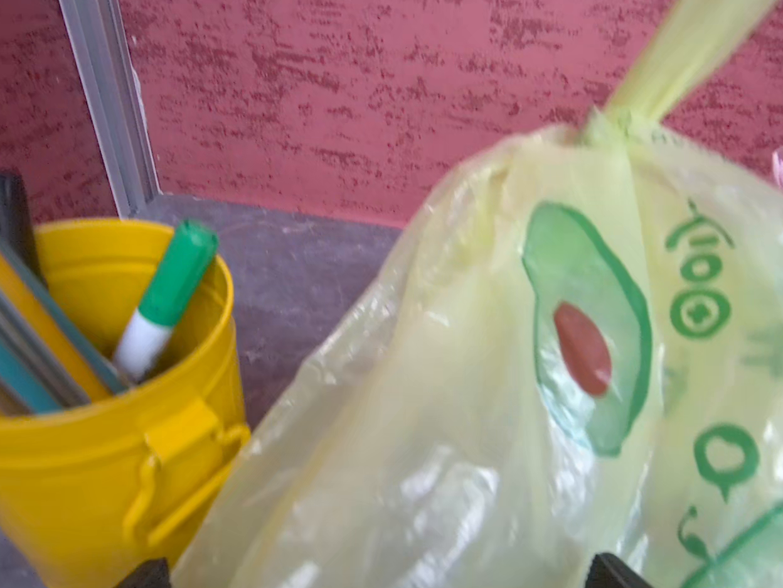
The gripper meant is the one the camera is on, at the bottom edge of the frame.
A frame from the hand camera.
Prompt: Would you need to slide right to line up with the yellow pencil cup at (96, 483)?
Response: No

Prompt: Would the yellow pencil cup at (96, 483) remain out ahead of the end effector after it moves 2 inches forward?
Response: No

